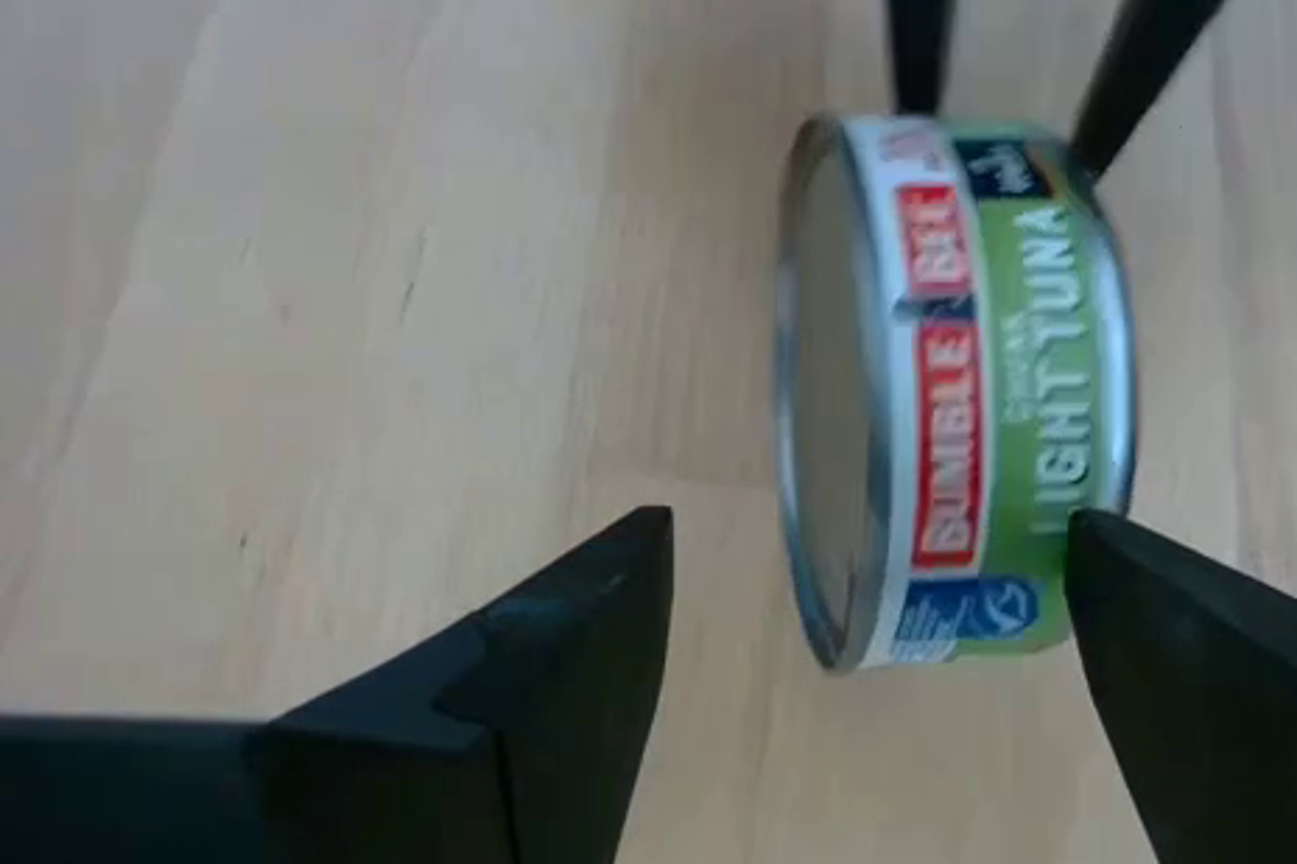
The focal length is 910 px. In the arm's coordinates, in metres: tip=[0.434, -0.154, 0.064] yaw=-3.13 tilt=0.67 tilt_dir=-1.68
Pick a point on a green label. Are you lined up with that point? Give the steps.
Green label: pixel (1038, 362)
Going straight down, the gripper lands at: (846, 549)
Error right in the image ≈ 0.020 m
Error up in the image ≈ 0.020 m
Image right, in the arm's axes = (cos(yaw), sin(yaw)) = (cos(-3.13), sin(-3.13)) = (-1.000, -0.012)
Image up, in the arm's axes = (-sin(yaw), cos(yaw)) = (0.012, -1.000)
Move = error right · image right + error up · image up = 0.020 · (-1.000, -0.012) + 0.020 · (0.012, -1.000) = (-0.020, -0.020) m
Target = tip + move = (0.434, -0.154) + (-0.020, -0.020) = (0.414, -0.174) m
Length of the move = √((-0.020)² + (-0.020)²) = 0.028 m
Lined up (within 0.02 m)? 0.028 ≥ 0.02, so no
